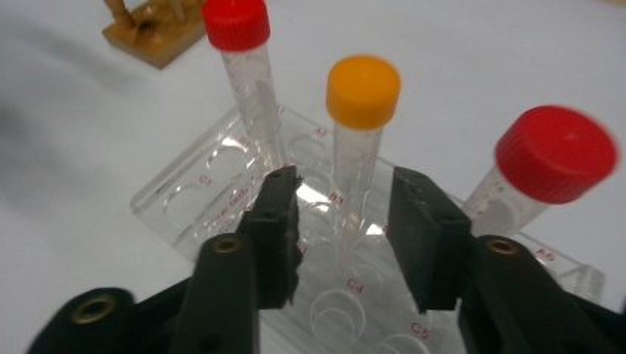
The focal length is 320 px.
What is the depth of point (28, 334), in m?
0.167
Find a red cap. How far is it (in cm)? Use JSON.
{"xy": [555, 149], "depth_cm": 6.7}
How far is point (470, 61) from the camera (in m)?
0.271
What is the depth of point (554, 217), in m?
0.195
